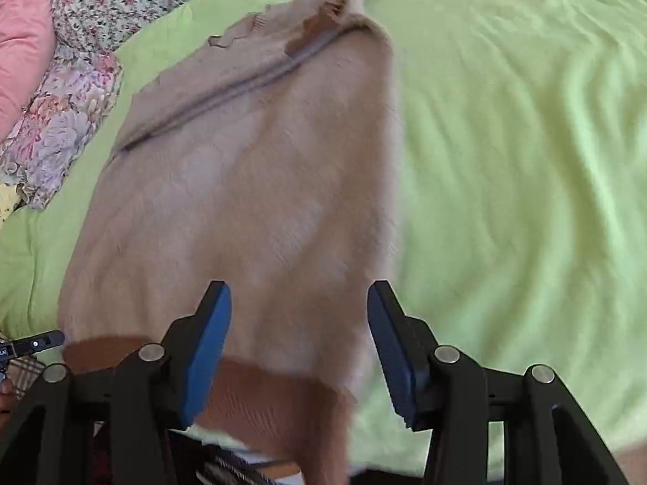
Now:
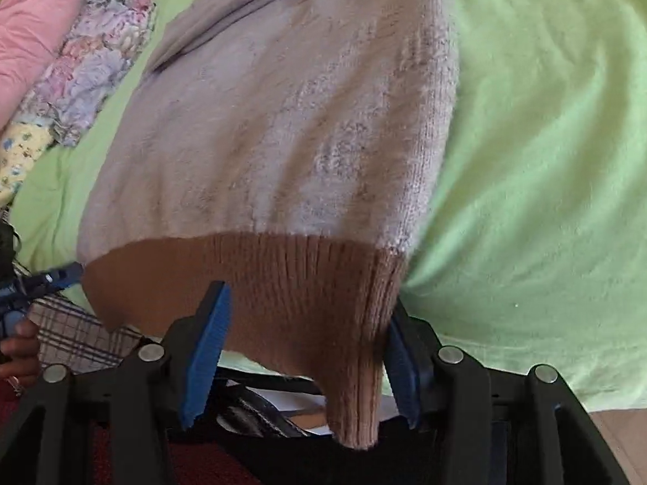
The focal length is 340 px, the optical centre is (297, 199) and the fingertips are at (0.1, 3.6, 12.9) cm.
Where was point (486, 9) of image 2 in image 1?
[432, 171]
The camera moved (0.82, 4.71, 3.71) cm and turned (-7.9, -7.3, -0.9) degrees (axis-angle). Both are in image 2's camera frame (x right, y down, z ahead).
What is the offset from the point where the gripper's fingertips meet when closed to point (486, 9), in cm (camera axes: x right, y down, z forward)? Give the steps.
Match in image 1: (432, 171)
Lens distortion: too large to triangulate
Estimated depth ~ 11.2 cm
Right of the camera ~ 8.1 cm
Down from the camera ~ -8.1 cm
From the fingertips = (right, down, depth) - fingertips = (8.1, -8.1, 11.2) - (0.1, 3.6, 12.9) = (8.0, -11.7, -1.7) cm
Would closing now pinch that exact spot? no
